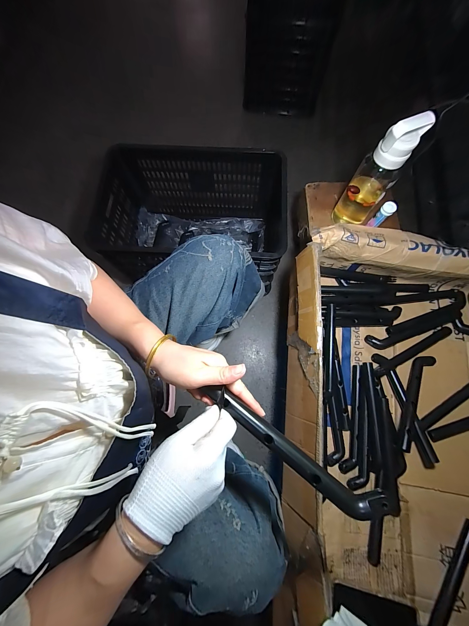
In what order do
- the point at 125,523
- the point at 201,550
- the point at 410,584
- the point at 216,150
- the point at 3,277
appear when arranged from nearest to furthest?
the point at 3,277
the point at 125,523
the point at 201,550
the point at 410,584
the point at 216,150

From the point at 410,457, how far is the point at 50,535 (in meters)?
0.678

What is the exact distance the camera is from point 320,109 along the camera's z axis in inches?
40.40

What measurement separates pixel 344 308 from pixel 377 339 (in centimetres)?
11.3

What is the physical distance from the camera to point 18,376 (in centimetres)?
16.7

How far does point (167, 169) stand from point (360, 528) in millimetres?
1090

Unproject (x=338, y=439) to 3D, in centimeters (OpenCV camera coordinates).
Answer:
(24.4, 29.6, 54.4)

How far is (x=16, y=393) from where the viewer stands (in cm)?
17.4

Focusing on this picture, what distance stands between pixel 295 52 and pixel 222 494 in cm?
143.5

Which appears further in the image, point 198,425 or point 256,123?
point 256,123

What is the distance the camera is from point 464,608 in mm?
447

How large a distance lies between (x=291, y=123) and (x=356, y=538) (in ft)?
4.940

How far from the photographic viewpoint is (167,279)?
1.493 feet

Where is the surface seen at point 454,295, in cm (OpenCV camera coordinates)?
(59.6, -4.7, 62.9)

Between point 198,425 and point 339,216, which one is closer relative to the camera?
point 198,425

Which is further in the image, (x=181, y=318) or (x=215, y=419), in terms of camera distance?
(x=181, y=318)

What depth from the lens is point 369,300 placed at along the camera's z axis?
23.87 inches

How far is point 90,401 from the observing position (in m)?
0.216

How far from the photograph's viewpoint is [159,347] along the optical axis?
29.1 cm

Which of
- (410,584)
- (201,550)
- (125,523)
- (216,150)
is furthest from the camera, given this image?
(216,150)

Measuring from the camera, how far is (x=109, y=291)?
1.074 feet

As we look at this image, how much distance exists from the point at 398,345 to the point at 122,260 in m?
0.793

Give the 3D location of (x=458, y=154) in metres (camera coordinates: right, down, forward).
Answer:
(0.730, -0.517, 0.757)
